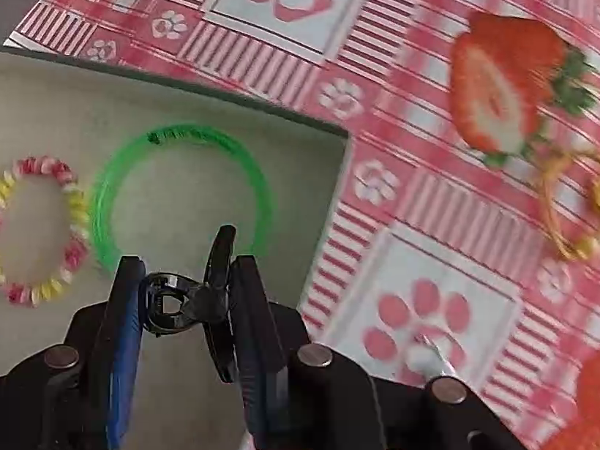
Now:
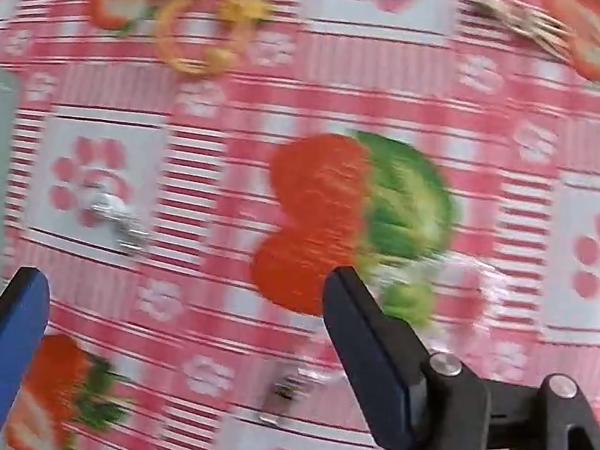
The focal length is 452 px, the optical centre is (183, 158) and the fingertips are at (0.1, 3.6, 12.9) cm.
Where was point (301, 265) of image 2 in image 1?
out of view
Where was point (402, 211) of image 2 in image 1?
out of view
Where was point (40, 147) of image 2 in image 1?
[362, 268]
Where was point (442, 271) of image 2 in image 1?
out of view
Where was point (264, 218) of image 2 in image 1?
[561, 414]
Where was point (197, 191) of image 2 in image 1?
[523, 377]
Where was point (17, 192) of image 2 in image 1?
[315, 317]
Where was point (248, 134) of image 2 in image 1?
[577, 331]
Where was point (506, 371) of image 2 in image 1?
out of view
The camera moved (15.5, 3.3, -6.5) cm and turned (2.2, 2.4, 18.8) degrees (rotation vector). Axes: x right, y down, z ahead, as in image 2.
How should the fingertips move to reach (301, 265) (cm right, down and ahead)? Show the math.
Match in image 1: out of view, so can't triangulate
Depth ≈ 17.9 cm
Right of the camera ≈ 4.9 cm
Down from the camera ≈ 4.4 cm
Offset = (right, down, depth) - fingertips = (4.9, 4.4, 17.9) - (0.1, 3.6, 12.9) = (4.8, 0.8, 5.0) cm
Would closing now pinch that exact spot? no
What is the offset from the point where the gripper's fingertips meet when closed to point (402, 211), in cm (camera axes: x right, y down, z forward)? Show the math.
Match in image 1: out of view, so can't triangulate
Depth ≈ 16.9 cm
Right of the camera ≈ 9.0 cm
Down from the camera ≈ 2.1 cm
Offset = (right, down, depth) - fingertips = (9.0, 2.1, 16.9) - (0.1, 3.6, 12.9) = (8.9, -1.5, 4.0) cm
Would closing now pinch that exact spot? no
